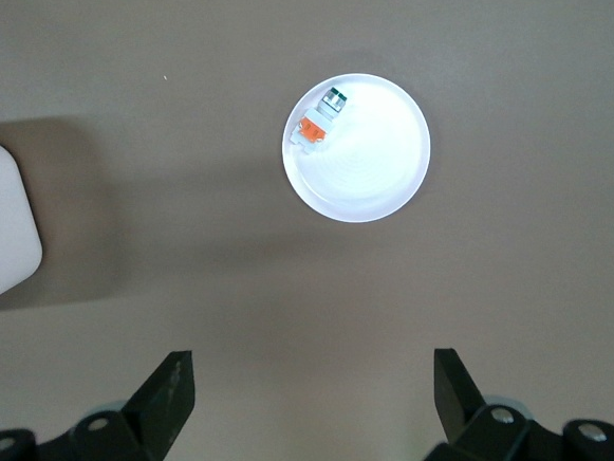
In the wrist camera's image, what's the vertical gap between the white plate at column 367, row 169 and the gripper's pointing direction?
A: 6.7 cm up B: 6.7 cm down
A: 6.7 cm up

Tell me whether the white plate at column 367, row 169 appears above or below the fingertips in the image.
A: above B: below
A: above

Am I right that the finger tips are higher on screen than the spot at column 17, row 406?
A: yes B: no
A: yes

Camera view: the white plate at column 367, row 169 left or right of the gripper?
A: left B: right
B: right

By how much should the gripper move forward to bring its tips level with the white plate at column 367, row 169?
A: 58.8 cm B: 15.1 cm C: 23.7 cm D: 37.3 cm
D: 37.3 cm

